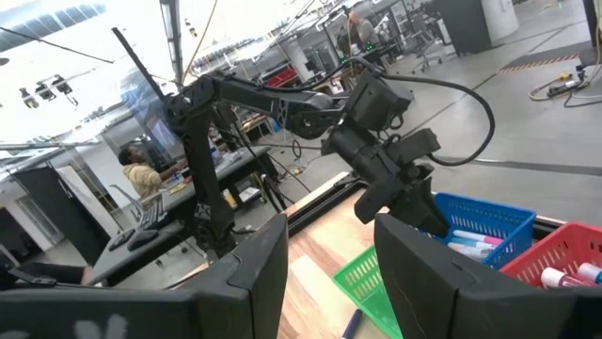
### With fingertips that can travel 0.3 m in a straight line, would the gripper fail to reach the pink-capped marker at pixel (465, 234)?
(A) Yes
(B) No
A

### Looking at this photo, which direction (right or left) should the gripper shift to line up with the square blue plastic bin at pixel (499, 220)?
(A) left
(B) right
B

